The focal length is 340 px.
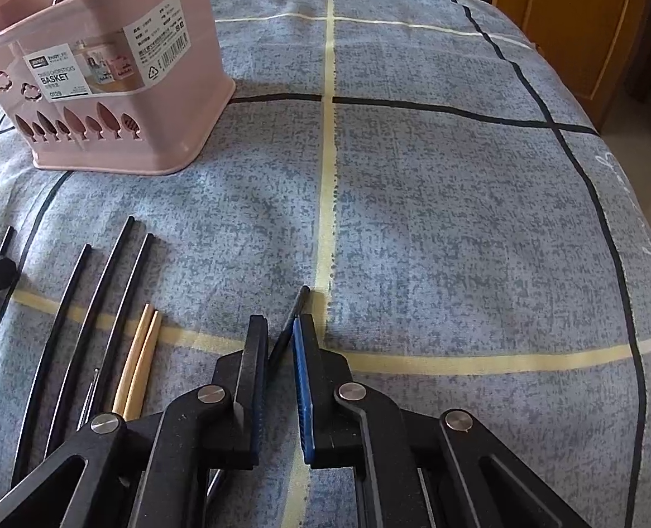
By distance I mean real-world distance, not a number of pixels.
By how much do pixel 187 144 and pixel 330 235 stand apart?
9.6 cm

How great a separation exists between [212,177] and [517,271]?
154 millimetres

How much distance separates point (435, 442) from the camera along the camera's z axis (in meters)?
0.072

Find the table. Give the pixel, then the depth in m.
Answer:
[446,200], 0.157 m

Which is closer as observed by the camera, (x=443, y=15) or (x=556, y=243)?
(x=556, y=243)

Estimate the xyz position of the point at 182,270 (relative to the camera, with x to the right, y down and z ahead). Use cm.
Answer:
(-6.1, 0.3, 13.9)

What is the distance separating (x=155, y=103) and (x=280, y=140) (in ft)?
0.229

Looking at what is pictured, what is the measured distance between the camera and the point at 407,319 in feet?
0.423

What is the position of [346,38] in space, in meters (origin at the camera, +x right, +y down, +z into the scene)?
(0.024, -0.187, 0.244)

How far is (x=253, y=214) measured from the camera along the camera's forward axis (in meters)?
0.152

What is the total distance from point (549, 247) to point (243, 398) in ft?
0.496

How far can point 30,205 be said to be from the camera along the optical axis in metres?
0.157

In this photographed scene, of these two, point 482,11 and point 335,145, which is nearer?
point 335,145

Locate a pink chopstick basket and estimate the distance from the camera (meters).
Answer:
(100,89), 0.122 meters

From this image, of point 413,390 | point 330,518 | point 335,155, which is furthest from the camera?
point 335,155

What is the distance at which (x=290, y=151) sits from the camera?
0.566 feet

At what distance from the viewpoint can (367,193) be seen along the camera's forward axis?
0.519 ft

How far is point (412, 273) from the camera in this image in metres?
0.138

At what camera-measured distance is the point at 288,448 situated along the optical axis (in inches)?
4.19
